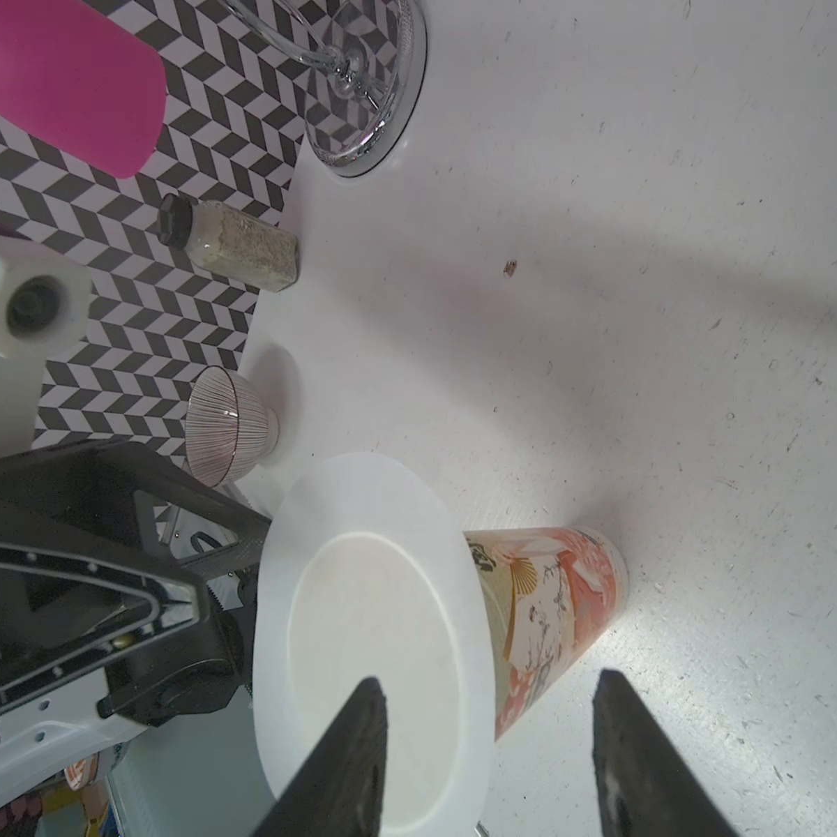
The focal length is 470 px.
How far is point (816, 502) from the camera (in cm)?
21.9
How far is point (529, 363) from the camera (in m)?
0.316
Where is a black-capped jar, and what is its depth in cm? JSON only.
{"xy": [232, 242], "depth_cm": 41.5}
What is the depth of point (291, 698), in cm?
16.3
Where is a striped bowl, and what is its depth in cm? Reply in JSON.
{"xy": [232, 423], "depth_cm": 47.9}
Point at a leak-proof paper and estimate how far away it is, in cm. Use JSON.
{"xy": [372, 636], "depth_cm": 14.1}
